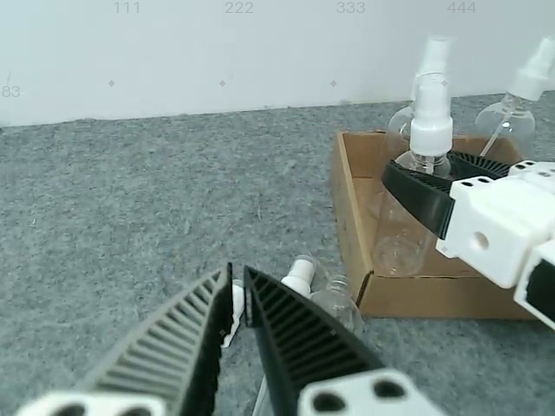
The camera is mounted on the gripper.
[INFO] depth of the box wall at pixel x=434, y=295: 0.25 meters
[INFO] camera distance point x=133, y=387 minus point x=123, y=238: -0.24 meters
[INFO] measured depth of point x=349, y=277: 0.28 meters
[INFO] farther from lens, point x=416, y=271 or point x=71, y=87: Point x=71, y=87
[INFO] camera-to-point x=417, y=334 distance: 0.27 meters
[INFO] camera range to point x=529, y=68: 0.27 meters
